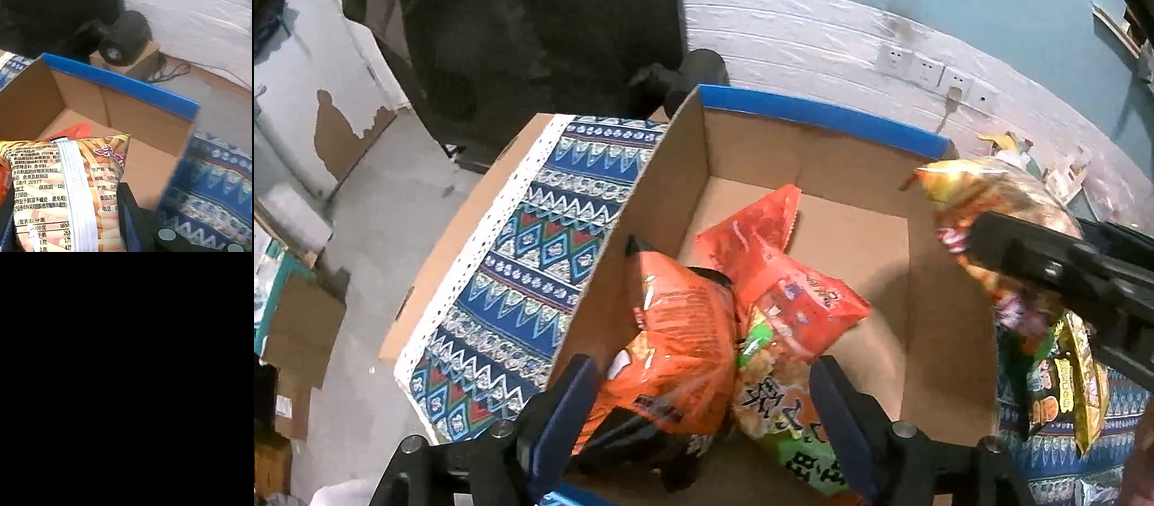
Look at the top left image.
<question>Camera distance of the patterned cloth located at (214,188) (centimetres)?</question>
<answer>27.3 centimetres</answer>
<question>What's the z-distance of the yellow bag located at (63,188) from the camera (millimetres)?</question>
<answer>96 millimetres</answer>
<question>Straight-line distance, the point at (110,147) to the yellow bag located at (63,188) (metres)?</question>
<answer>0.034 metres</answer>
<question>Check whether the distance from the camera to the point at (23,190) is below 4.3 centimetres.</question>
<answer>nope</answer>
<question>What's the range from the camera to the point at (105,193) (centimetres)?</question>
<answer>10.2 centimetres</answer>
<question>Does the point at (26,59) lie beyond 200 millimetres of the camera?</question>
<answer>yep</answer>
